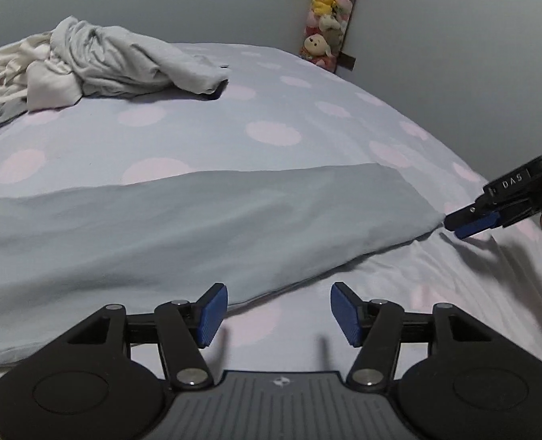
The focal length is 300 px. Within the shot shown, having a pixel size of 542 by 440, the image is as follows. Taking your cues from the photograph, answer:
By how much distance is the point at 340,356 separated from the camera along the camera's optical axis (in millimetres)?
176

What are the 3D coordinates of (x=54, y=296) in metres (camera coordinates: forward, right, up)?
(0.160, -0.147, -0.051)

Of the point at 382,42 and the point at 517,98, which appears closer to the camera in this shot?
the point at 517,98

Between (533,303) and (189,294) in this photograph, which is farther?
(533,303)

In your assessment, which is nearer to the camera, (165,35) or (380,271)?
(380,271)

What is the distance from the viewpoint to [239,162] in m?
0.316

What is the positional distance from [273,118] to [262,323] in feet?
1.045

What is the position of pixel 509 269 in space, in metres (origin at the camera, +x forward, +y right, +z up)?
(0.274, 0.286, -0.059)

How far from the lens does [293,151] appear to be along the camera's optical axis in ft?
1.170

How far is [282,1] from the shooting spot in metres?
1.442

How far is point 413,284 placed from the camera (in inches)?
9.14

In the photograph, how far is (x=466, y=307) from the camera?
220mm

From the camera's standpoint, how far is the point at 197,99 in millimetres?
431

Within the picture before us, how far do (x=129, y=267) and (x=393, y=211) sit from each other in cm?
25.4

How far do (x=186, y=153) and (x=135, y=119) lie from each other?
0.391 ft

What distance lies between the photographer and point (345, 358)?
0.575 ft

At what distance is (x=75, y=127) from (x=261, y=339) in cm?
35.5
